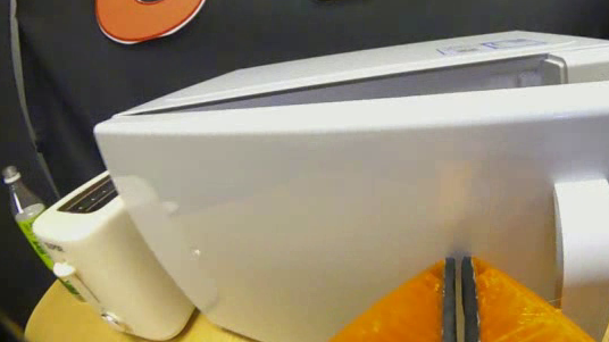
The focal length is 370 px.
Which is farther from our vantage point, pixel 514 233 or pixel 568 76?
pixel 568 76

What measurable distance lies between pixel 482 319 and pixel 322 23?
1.761 feet

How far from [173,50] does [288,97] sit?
1.522ft

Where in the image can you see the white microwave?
(426,61)

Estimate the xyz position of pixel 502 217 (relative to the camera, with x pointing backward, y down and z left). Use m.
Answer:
(-0.124, 0.023, -0.073)

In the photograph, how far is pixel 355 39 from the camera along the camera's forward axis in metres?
0.532

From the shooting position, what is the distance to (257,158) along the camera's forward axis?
0.503ft

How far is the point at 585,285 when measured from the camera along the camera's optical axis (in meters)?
0.097

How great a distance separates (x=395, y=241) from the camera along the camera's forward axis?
14.7 centimetres

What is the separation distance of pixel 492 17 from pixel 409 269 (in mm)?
518

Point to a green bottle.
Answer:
[23,216]

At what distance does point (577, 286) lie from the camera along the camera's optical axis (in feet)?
0.323

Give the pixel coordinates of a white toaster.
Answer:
(107, 268)

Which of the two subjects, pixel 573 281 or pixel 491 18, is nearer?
pixel 573 281

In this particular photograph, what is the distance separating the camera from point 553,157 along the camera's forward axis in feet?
0.343

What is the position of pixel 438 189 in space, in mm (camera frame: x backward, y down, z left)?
(-128, 8, -48)

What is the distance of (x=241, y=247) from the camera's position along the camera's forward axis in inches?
7.52

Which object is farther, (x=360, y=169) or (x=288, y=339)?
(x=288, y=339)

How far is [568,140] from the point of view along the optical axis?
0.099 metres

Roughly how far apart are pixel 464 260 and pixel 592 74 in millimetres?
141

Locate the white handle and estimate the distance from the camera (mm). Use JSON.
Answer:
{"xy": [587, 245], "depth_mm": 94}
